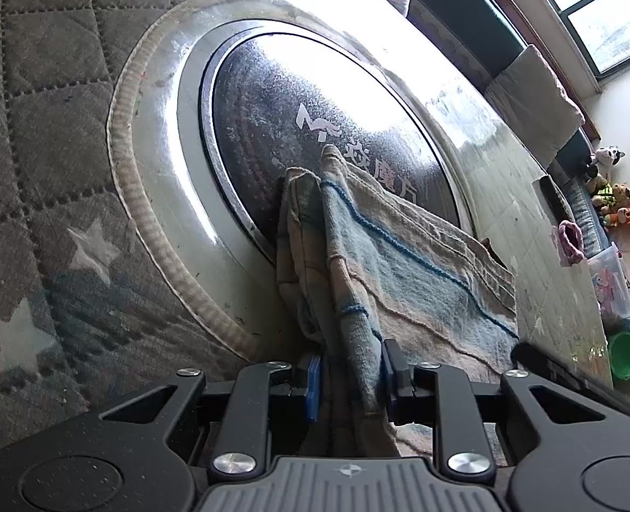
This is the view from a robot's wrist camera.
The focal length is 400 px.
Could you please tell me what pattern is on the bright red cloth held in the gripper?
The cloth is beige and blue, with stripes.
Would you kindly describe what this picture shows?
A black gripper holds a folded striped cloth over a covered table with a round dark panel set in it, with a cushion and soft toys in the background.
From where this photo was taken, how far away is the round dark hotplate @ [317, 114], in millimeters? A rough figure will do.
Approx. 256 mm.
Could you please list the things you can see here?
I can see a black gripper, a striped cloth, a quilted table cover with stars, a round dark panel, a cushion, soft toys and a window.
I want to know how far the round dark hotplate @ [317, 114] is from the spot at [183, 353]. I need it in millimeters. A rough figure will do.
Approx. 181 mm.
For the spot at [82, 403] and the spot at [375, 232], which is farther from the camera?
The spot at [375, 232].
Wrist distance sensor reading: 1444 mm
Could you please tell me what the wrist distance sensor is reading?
The wrist distance sensor is reading 1444 mm.
